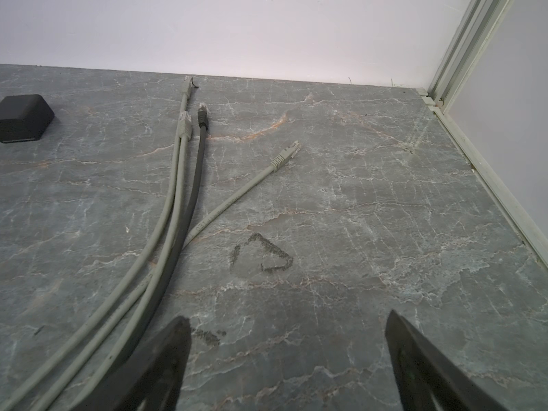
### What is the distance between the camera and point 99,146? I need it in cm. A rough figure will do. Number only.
27

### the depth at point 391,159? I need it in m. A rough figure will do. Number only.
0.26

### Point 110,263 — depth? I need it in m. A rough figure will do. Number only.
0.18

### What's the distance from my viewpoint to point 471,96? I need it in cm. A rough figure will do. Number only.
34

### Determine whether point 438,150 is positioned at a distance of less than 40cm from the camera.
yes

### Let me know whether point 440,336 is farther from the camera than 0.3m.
no

